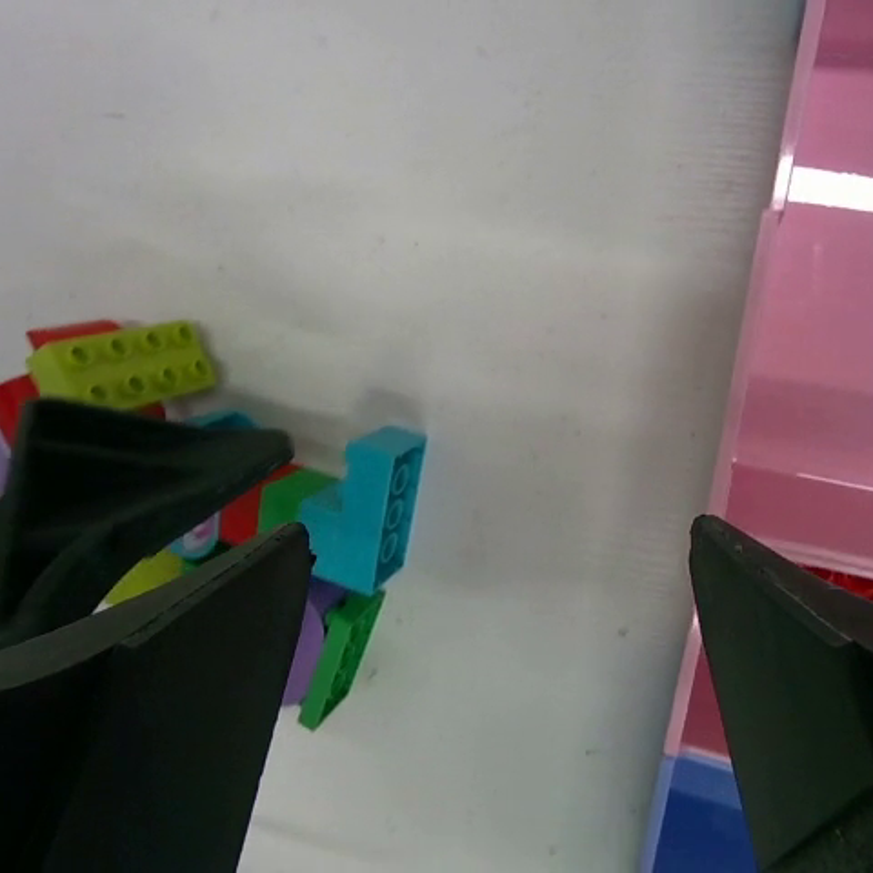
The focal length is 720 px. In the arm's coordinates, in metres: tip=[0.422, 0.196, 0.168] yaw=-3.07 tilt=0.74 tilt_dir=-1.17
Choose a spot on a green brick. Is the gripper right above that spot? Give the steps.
Green brick: at (133, 368)
Where the gripper would land: (616, 425)
Offset right in the picture ≈ -0.191 m
Offset up in the picture ≈ 0.025 m
Picture right, in the arm's axes = (cos(yaw), sin(yaw)) = (cos(-3.07), sin(-3.07)) = (-0.997, -0.072)
Picture up, in the arm's axes = (-sin(yaw), cos(yaw)) = (0.072, -0.997)
Move = offset right × picture right + offset up × picture up = -0.191 × (-0.997, -0.072) + 0.025 × (0.072, -0.997) = (0.192, -0.011) m
Goal = tip + move = (0.422, 0.196) + (0.192, -0.011) = (0.614, 0.185) m
Length of the move = √(0.192² + (-0.011)²) = 0.192 m
Lined up (within 0.02 m)? 0.192 ≥ 0.02, so no
